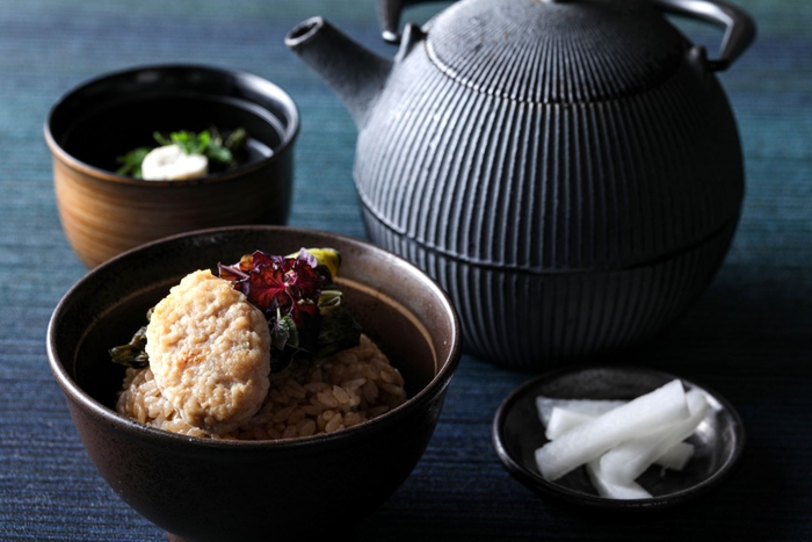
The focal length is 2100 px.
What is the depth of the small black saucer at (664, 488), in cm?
73.3
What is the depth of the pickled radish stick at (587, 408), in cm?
74.6
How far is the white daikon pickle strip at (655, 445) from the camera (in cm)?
72.1
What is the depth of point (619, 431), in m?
0.72
